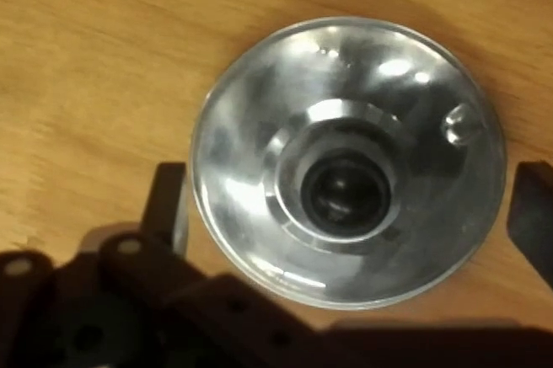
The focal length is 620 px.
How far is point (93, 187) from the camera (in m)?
0.218
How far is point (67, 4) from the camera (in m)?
0.201
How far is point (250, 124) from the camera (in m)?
0.193
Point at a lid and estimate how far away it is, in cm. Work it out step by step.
Position in the image: (348, 157)
Edge pixels: (221, 247), (472, 80)
Span in the image = sqrt((472 - 221)^2 + (247 - 80)^2) = 301 px
True span ≈ 9.5 cm
Depth = focal length * true span / span in the image = 620 * 9.5 / 301 = 19.6 cm
